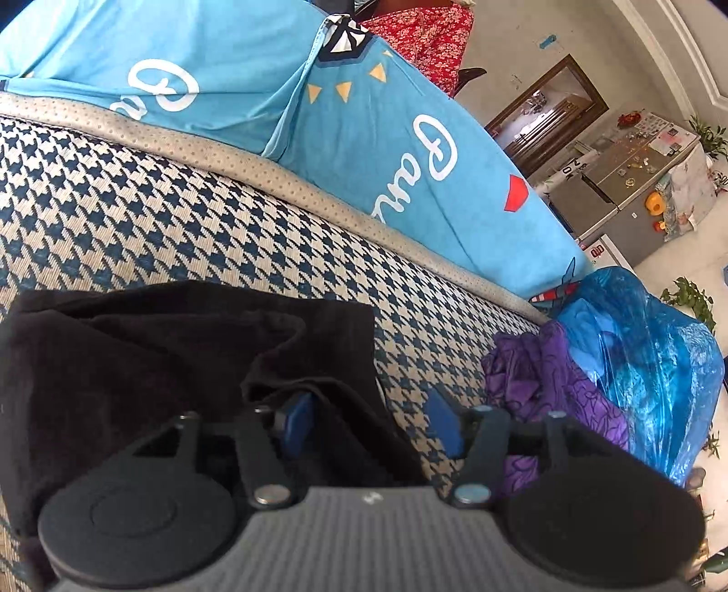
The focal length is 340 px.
Determine whether the blue-and-cream houndstooth bed cover near x=182, y=219 is positioned at a distance of less than 9 cm from the camera.
no
how far away is the crumpled purple patterned fabric near x=546, y=378 from the camera in this shot
Answer in cm. Digits only.
30.4
Along the camera's optical axis, how much farther is the point at x=413, y=27 than the point at x=140, y=276? Answer in cm. Digits only.
64.8
Can you tell how far the translucent blue plastic bag near x=646, y=364 is from the camera? Answer in cm. Digits only.
40.8
Quick check: how far is the blue-and-cream houndstooth bed cover near x=182, y=219 from the crumpled purple patterned fabric near x=546, y=378? Answer in cm. Digits only.
35.2
Distance of the point at x=323, y=206 from the lens? Answer in cm. Digits only.
32.0
how far is the translucent blue plastic bag near x=646, y=364 from the point at x=306, y=160 in real life
Answer in cm. Digits only.
56.6
What depth would a depth sensor at the camera report for the point at x=306, y=160? Answer in cm. Digits only.
30.7
